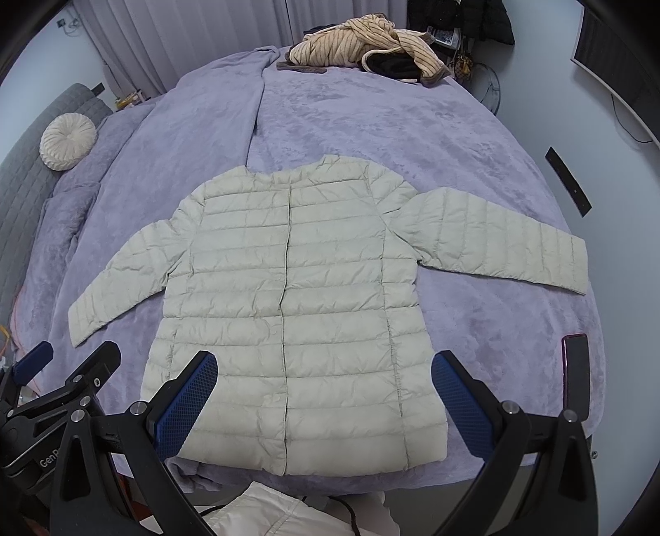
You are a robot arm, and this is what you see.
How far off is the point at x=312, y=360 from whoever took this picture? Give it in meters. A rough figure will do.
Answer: 0.32 m
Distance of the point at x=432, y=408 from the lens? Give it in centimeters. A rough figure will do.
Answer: 28 cm
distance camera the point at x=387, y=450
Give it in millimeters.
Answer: 255 mm
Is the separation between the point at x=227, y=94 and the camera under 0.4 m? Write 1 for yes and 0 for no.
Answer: 0
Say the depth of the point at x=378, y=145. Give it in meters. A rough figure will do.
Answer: 0.51 m
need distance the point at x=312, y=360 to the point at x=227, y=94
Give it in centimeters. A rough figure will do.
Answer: 95 cm
